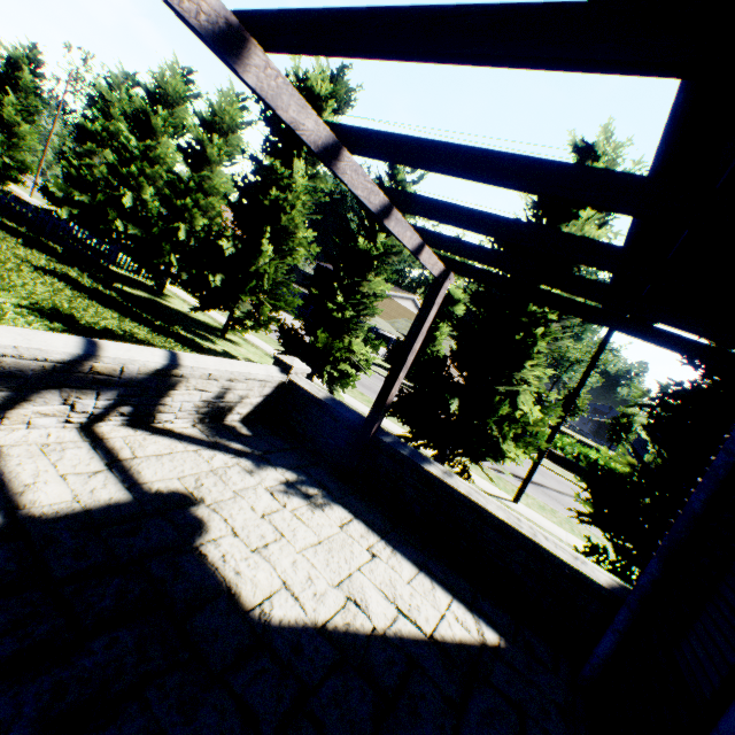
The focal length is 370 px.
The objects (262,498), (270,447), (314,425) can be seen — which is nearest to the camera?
(262,498)

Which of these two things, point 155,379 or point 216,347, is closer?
point 155,379

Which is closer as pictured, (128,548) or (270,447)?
(128,548)

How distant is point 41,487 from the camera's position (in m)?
2.67

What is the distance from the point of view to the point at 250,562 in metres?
2.88

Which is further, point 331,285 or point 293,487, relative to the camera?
point 331,285

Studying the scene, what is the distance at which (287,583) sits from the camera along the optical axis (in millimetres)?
2844

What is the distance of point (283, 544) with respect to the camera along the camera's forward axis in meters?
3.23

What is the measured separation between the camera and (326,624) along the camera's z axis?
2656mm

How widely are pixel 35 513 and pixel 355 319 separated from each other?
1074 centimetres

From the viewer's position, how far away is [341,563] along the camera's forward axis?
3.35 metres

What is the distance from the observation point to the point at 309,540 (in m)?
3.45

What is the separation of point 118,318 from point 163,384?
751cm

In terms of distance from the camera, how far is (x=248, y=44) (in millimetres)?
1678

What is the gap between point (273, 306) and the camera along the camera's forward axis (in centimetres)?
1694

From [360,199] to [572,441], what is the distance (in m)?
27.2

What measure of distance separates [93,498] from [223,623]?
1.39 m

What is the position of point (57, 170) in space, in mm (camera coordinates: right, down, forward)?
(-63164, -40195, 75000)

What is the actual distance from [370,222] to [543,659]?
12.1 m

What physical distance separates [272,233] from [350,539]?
1435 cm

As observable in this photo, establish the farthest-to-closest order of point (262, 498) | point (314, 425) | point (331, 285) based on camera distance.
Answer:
point (331, 285), point (314, 425), point (262, 498)

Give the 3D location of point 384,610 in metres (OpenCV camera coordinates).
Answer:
(0.14, 2.01, 3.04)

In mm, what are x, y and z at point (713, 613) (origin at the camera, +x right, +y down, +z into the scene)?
(2085, 1483, 2213)
